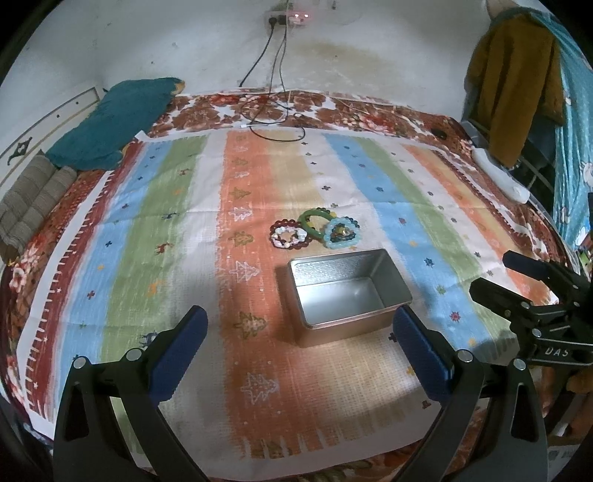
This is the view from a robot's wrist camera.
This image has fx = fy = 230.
<question>How far does the camera sit from the surface at <443, 107>?</question>
<answer>99.9 cm</answer>
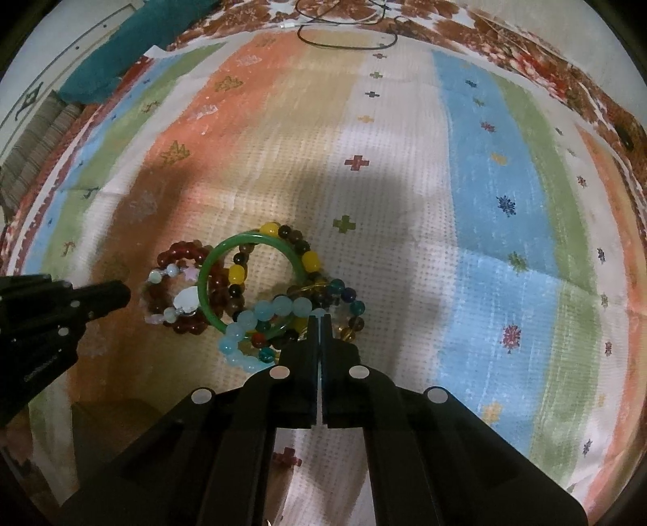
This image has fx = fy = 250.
<question>How far does the camera sit from the surface at <318, 155>?</question>
<answer>19.8 cm</answer>
